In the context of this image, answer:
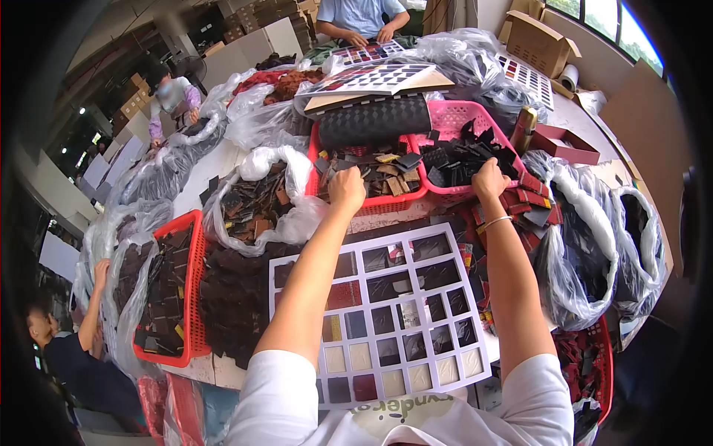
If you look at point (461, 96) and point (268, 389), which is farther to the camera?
point (461, 96)

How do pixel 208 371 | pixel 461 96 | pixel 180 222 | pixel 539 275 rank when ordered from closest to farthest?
pixel 539 275, pixel 208 371, pixel 180 222, pixel 461 96

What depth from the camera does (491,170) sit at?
404mm

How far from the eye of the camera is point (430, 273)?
0.440 m

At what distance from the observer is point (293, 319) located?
24.2 centimetres

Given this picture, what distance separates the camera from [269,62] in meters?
1.233

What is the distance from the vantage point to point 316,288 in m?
0.290

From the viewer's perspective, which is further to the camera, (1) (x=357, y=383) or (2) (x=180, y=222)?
(2) (x=180, y=222)

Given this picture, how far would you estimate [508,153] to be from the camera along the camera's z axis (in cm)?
49.6

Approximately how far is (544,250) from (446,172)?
1.019 ft

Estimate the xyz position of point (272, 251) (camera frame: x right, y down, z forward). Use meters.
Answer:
(-0.190, 0.064, 0.525)

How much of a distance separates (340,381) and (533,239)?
20.07 inches

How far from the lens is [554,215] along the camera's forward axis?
0.372m

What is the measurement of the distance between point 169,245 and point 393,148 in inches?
28.90

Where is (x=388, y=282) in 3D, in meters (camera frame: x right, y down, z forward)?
(0.073, 0.117, 0.448)

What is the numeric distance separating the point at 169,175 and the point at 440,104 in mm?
1194

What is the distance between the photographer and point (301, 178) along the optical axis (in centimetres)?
52.8

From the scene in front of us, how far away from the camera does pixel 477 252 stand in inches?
17.75

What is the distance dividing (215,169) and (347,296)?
82.3 cm

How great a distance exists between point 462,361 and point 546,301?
263mm

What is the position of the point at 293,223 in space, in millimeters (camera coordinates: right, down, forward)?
(-130, -4, 496)

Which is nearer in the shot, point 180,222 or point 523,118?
point 523,118

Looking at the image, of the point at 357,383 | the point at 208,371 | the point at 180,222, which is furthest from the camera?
the point at 180,222
